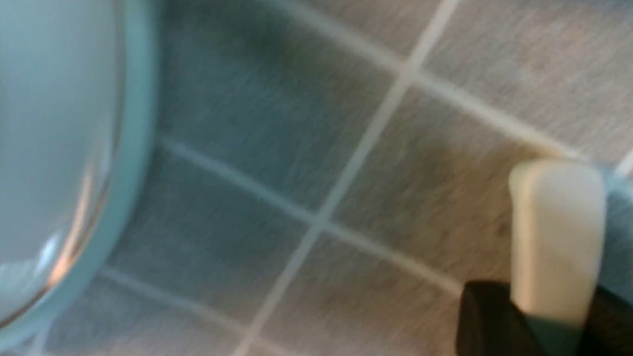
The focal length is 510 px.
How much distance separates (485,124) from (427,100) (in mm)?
13

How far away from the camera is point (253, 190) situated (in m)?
0.114

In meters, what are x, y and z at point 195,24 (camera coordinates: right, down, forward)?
(-0.023, -0.029, 0.101)

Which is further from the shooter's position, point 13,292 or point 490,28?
point 13,292

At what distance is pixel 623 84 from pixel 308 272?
76 millimetres

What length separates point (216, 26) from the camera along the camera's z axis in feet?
0.330

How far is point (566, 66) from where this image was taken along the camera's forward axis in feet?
0.312

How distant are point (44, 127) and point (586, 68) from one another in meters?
0.106

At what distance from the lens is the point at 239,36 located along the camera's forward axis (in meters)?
0.101

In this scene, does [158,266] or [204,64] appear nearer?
[204,64]

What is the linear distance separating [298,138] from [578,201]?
5.7 centimetres

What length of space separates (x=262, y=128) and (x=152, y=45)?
0.086 ft

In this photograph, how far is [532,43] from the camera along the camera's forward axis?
9.4cm

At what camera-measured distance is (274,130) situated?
0.108 m

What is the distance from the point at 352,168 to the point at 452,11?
36mm

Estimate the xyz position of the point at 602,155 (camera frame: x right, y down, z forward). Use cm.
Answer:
(5.7, -0.5, 10.1)

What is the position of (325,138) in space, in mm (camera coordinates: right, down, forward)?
(2, -8, 107)

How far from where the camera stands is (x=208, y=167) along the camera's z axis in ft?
0.370

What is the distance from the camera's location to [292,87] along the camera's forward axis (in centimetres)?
10.3

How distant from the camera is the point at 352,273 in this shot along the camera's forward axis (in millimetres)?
119
